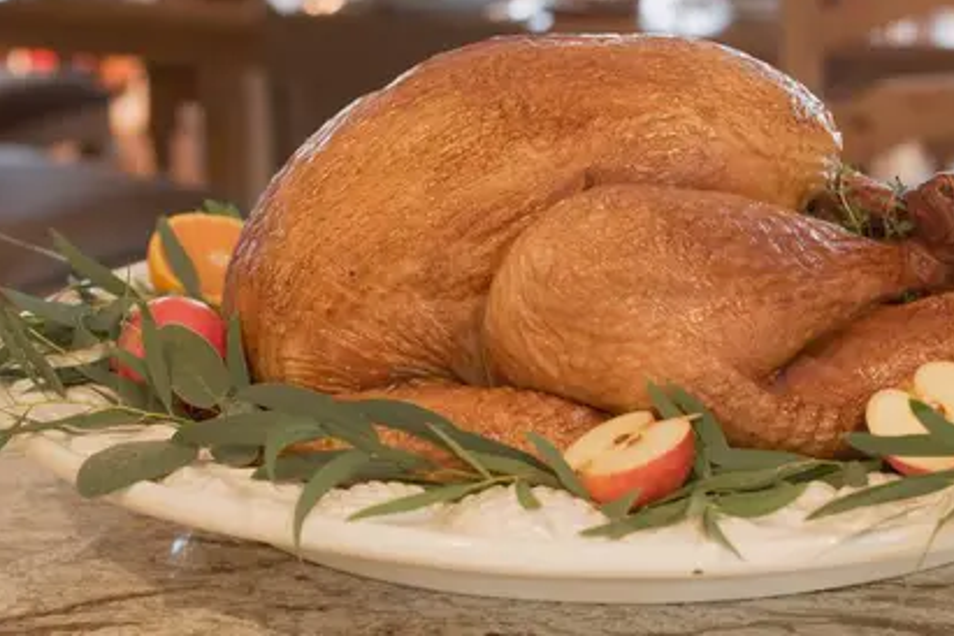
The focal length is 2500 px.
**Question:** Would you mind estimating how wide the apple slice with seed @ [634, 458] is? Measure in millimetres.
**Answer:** 55

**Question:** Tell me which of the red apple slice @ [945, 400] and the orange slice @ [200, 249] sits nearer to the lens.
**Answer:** red apple slice

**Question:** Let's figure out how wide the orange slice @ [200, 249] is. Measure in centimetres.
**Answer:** 6.1

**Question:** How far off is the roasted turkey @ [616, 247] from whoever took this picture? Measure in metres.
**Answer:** 1.160

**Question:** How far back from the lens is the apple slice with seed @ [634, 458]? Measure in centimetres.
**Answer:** 109.0

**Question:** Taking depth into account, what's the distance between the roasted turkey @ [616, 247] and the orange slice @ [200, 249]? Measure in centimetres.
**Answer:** 32.9

